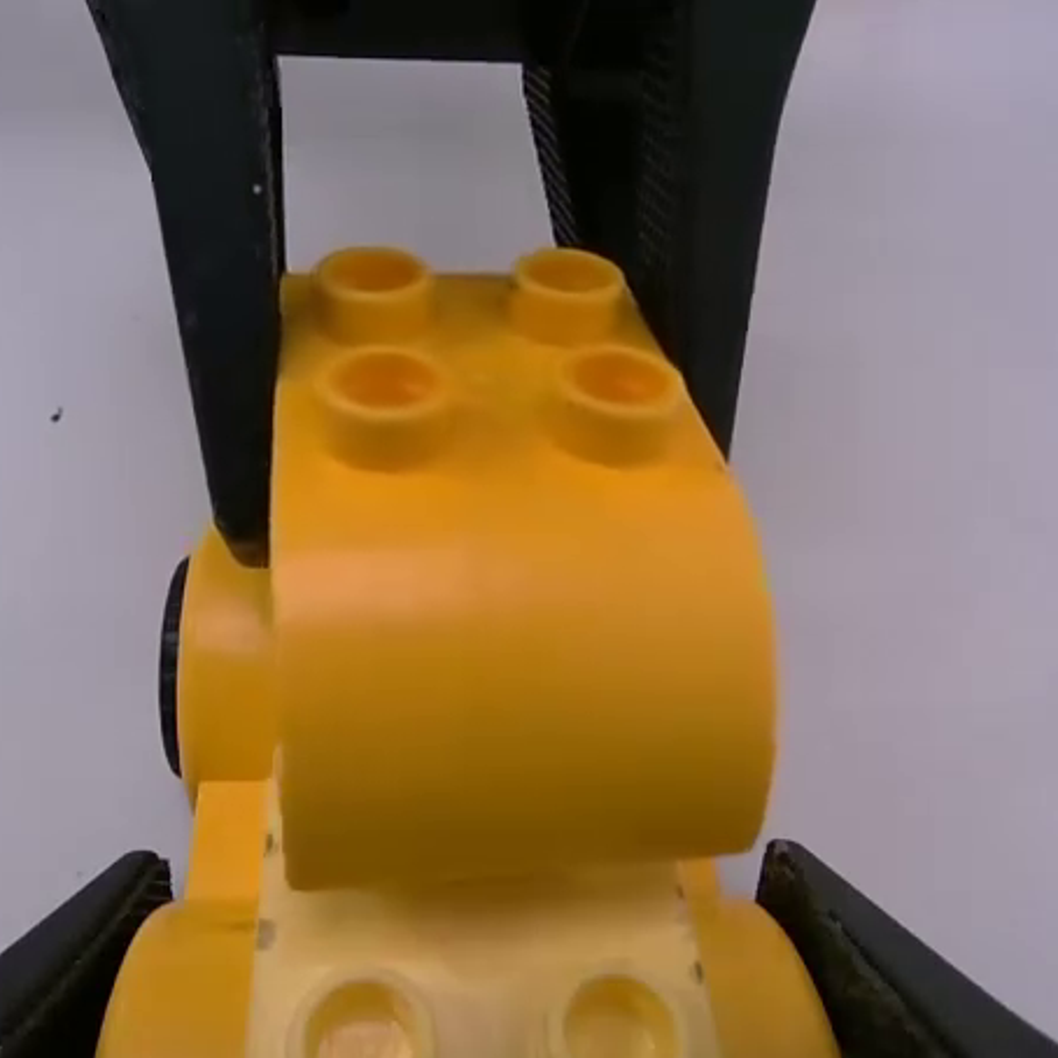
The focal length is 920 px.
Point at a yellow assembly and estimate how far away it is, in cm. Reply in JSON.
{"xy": [478, 723], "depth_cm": 5.7}
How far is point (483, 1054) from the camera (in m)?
0.059
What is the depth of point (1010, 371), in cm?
17.9
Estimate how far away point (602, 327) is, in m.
0.079
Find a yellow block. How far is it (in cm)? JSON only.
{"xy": [525, 623], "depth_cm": 5.8}
